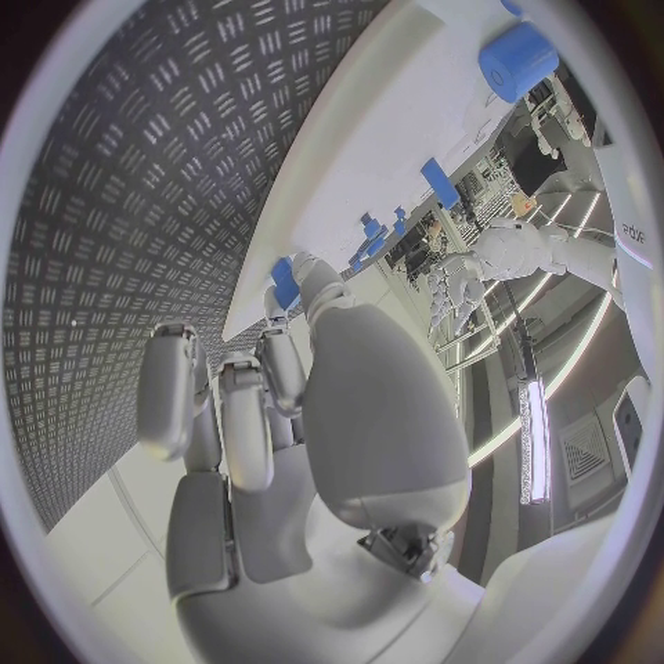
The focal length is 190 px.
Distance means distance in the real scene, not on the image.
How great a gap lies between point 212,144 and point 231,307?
4.28 inches

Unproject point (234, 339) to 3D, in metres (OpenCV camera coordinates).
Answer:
(-0.108, 0.007, 0.209)

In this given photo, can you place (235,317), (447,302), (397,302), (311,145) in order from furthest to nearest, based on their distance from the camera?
(397,302)
(447,302)
(235,317)
(311,145)

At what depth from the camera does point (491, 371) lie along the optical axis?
2.267 meters

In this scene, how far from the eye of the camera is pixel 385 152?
0.077 meters

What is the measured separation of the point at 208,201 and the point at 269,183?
29 mm

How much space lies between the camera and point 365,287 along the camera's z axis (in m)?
1.325

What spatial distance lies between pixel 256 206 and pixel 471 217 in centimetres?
95.4

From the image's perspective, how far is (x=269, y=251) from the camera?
104 millimetres

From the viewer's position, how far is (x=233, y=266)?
104 mm

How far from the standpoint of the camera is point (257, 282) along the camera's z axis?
5.16 inches

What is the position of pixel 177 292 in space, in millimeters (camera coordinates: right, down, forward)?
(-77, -17, 80)

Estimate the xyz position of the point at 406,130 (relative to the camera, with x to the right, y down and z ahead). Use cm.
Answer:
(4.0, -7.9, 6.6)

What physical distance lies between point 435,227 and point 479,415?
219.6 cm

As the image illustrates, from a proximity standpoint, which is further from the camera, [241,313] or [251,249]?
[241,313]

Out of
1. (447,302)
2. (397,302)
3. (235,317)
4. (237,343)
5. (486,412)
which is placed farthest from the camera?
(486,412)

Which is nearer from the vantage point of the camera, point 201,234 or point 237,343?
point 201,234

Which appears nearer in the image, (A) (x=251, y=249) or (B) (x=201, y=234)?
(B) (x=201, y=234)

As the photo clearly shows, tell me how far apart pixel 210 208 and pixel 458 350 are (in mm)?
3478

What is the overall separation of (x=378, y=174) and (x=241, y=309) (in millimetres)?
128

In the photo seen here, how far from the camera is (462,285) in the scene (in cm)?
34.0

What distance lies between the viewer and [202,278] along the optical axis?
0.089m

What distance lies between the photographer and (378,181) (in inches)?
4.06
